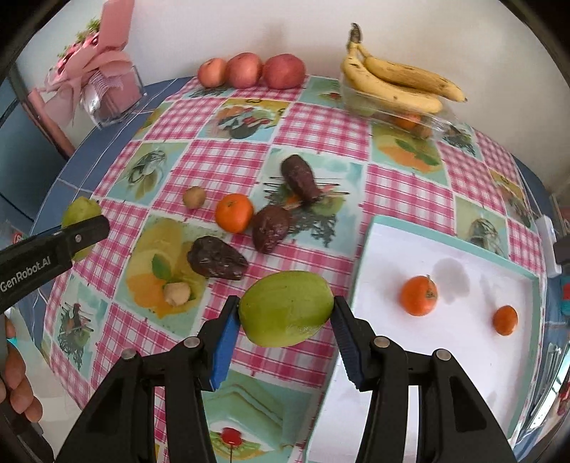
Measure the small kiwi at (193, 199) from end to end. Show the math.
Physical size ≈ 2.5 cm
Edges: (193, 209), (194, 185)
Apparent size = √((194 − 193)² + (209 − 185)²) = 24 px
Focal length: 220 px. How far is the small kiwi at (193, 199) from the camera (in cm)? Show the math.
Distance from the camera = focal length × physical size ÷ apparent size = 220 × 2.5 ÷ 24 = 22.9 cm
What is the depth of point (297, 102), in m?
0.31
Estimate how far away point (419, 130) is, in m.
0.25
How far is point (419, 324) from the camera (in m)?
0.17
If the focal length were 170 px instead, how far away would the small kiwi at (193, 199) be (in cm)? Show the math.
Distance from the camera = focal length × physical size ÷ apparent size = 170 × 2.5 ÷ 24 = 17.7 cm
